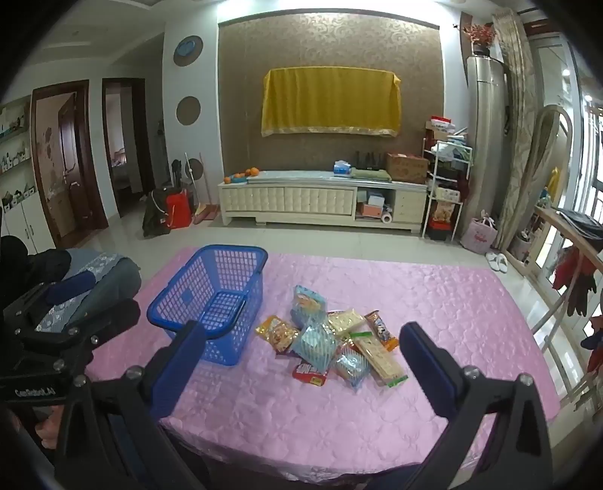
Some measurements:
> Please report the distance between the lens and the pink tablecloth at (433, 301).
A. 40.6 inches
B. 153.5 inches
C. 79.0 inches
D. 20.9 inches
D. 20.9 inches
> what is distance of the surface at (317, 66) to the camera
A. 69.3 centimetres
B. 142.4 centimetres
B. 142.4 centimetres
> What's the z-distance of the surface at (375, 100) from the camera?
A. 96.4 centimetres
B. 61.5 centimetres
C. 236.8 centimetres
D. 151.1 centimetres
D. 151.1 centimetres
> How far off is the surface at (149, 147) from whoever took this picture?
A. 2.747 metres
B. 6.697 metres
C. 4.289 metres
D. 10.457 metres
A. 2.747 metres
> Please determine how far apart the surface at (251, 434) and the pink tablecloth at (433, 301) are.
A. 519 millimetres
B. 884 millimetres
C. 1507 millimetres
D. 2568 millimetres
A. 519 millimetres
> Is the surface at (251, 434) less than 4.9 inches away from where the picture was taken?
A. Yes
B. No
B. No
